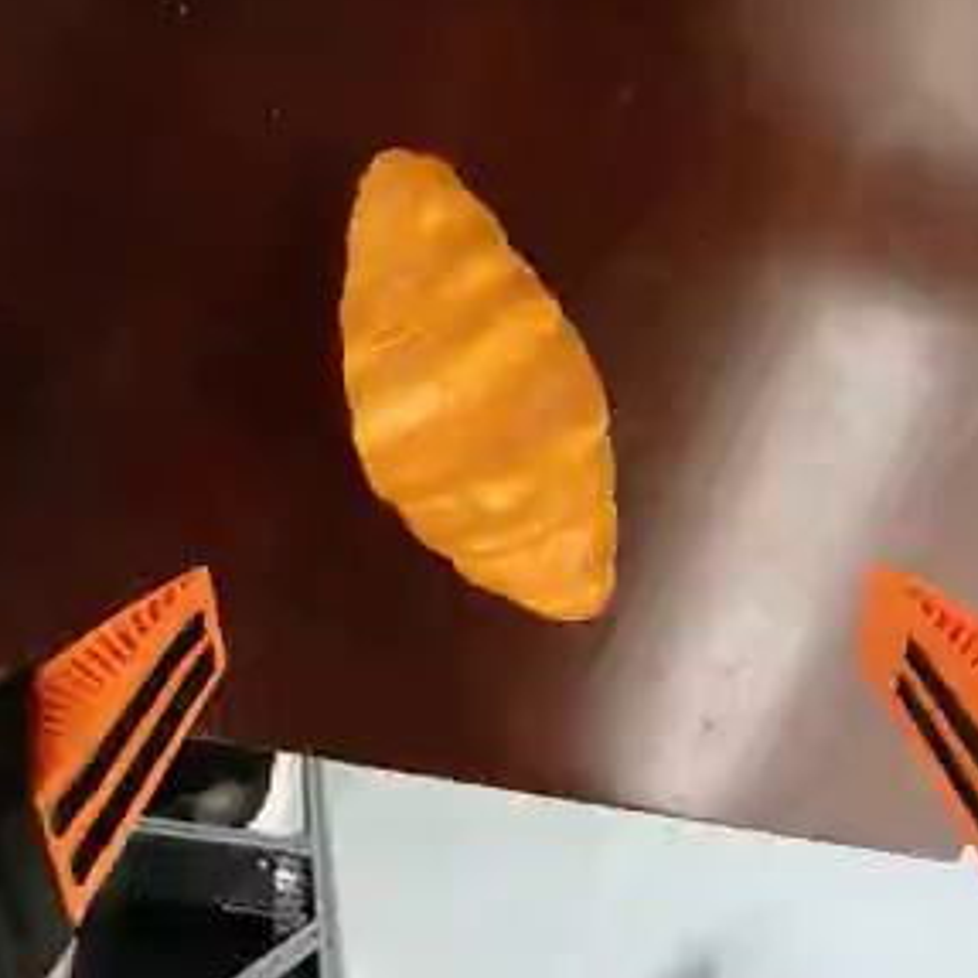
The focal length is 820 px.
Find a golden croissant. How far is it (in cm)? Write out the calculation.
Position in the image: (465, 369)
Edge pixels: (448, 168), (498, 591)
Apparent span = √((498 - 448)² + (591 - 168)²) = 426 px
Actual span ≈ 11.5 cm
Distance from the camera = focal length · actual span / apparent span = 820 · 11.5 / 426 = 22.1 cm
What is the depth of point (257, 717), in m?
0.24
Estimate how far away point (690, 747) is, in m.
0.29
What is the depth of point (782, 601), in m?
0.29
